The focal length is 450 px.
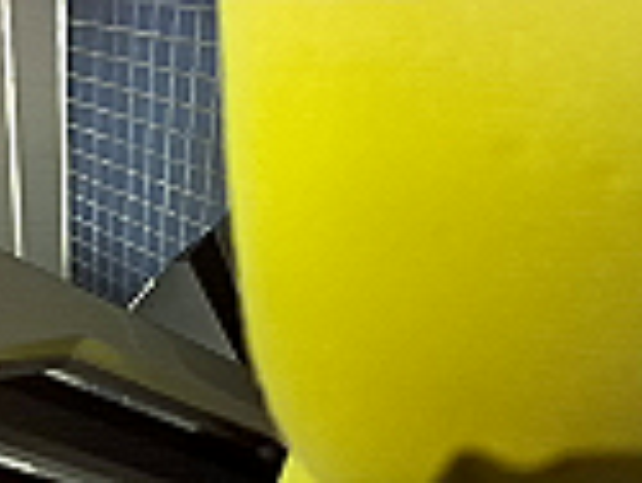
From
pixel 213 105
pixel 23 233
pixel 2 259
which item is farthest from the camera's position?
pixel 23 233

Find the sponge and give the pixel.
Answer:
(485, 218)

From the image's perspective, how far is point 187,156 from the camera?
83.6cm

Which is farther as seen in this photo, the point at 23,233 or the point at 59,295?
the point at 23,233

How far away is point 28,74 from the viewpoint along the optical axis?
0.93 m

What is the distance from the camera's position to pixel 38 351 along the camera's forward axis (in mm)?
205

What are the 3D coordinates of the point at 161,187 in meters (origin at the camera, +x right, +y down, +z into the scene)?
(-0.314, -0.106, 0.890)

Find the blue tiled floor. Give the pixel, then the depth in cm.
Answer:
(146,141), 88.5 cm

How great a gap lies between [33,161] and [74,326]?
94.9cm

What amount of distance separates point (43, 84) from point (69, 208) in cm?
27.7

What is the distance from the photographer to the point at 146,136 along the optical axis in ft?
2.89

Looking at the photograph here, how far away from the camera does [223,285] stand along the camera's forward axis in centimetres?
50.3

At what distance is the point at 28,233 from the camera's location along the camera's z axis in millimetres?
1024

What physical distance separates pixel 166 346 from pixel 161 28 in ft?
2.41

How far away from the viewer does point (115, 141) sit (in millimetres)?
934

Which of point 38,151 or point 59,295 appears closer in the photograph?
point 59,295

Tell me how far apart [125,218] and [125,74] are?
0.29 m

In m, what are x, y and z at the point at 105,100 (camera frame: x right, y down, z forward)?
(-0.440, -0.288, 0.920)

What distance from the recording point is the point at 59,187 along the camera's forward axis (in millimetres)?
1048
